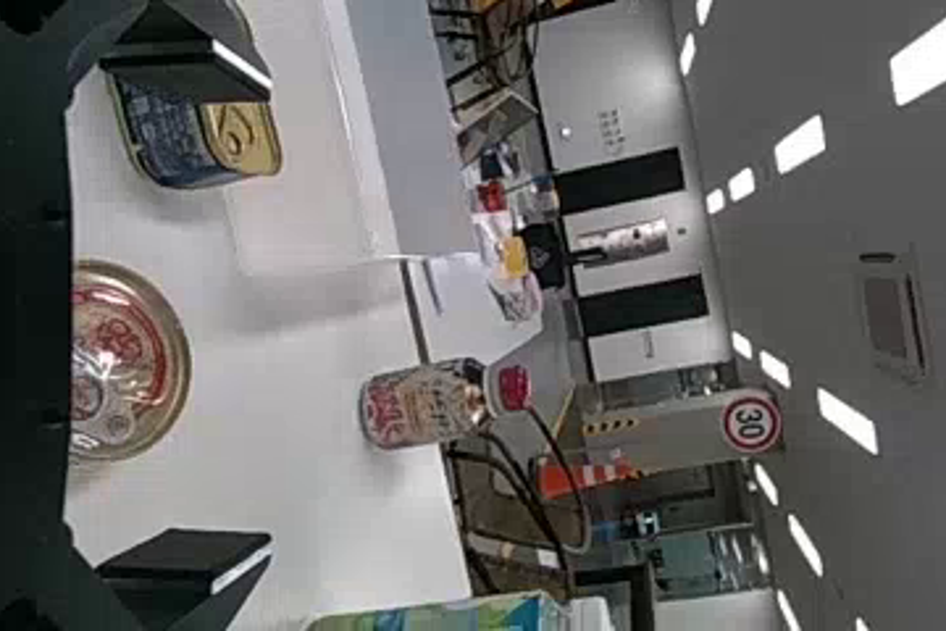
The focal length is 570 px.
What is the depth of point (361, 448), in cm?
45.5
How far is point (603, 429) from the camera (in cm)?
535.7
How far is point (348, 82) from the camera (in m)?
0.559
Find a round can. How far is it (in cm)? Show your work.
Location: (127, 361)
Endpoints: (129, 456), (133, 272)
Apparent size = sqrt((133 - 129)**2 + (456 - 272)**2) = 184 px
True size ~ 7.5 cm
Distance from the camera = focal length * true size / apparent size = 570 * 7.5 / 184 = 23.2 cm
